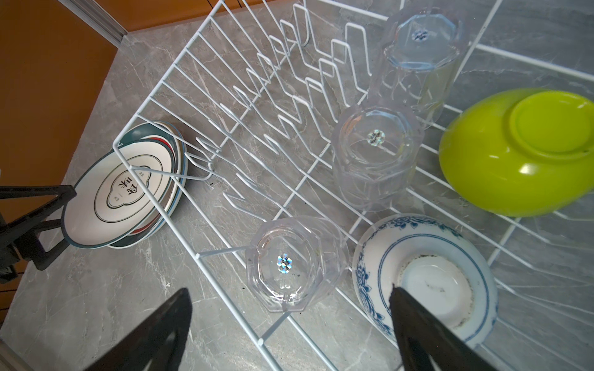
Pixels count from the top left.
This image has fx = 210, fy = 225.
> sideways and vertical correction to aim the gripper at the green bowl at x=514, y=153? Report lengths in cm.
right by 17.7, up by 3.2
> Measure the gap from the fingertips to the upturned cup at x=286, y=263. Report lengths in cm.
6.7
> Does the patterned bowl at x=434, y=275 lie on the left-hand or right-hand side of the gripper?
right
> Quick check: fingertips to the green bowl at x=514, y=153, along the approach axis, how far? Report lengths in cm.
9.0
